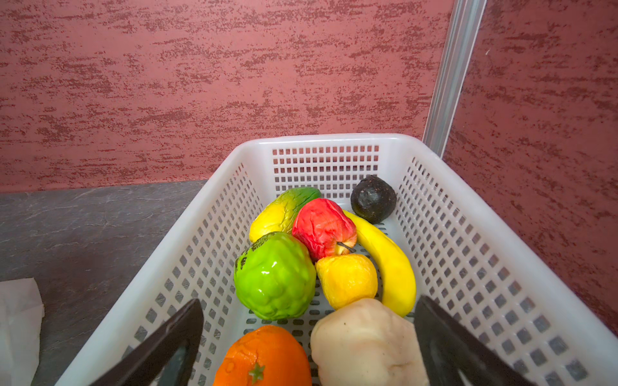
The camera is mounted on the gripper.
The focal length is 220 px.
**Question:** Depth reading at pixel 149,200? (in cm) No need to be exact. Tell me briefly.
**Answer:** Approximately 41 cm.

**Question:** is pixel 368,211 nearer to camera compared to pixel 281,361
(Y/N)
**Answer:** N

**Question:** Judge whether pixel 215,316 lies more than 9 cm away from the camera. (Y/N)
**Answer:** Y

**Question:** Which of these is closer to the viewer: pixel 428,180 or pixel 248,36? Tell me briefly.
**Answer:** Closer: pixel 428,180

